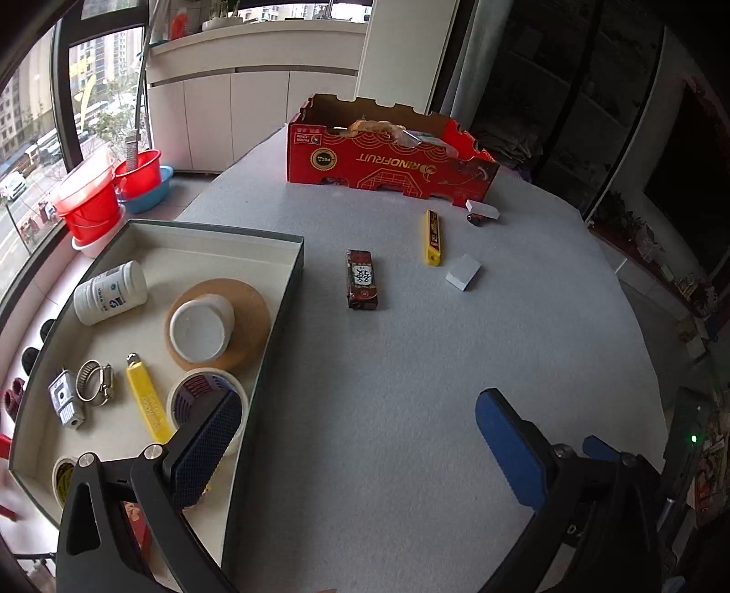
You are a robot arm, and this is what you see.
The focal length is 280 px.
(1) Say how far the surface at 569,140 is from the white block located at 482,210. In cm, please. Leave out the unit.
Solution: 134.7
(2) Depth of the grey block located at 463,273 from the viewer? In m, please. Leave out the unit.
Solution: 0.275
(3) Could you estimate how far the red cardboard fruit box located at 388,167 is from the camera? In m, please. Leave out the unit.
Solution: 0.332
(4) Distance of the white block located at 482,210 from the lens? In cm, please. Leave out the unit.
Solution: 35.5
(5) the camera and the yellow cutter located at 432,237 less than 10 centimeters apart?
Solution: No
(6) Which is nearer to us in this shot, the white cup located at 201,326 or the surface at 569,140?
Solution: white cup located at 201,326
